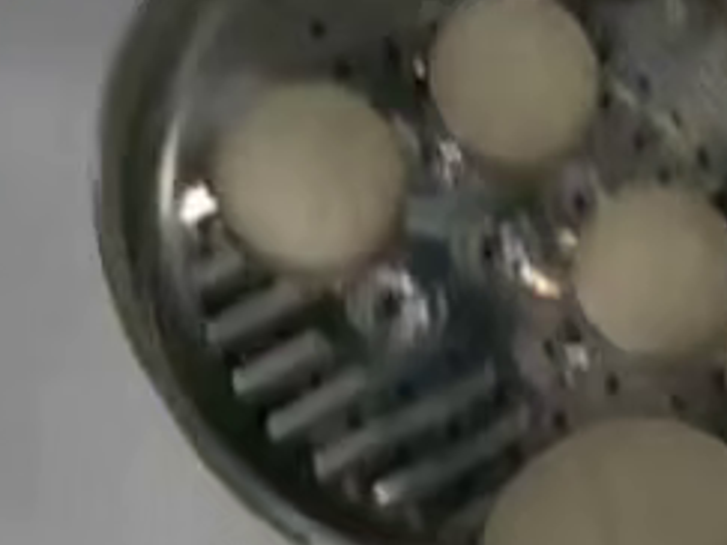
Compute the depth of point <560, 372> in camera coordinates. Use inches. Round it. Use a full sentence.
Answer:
Point <560, 372> is at a depth of 17 inches.
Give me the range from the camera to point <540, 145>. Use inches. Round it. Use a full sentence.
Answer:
Relative to the camera, point <540, 145> sits at a depth of 17 inches.
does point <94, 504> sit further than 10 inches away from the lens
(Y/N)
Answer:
Y.
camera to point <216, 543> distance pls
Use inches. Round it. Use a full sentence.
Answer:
Along the camera's viewing axis, point <216, 543> is 21 inches out.
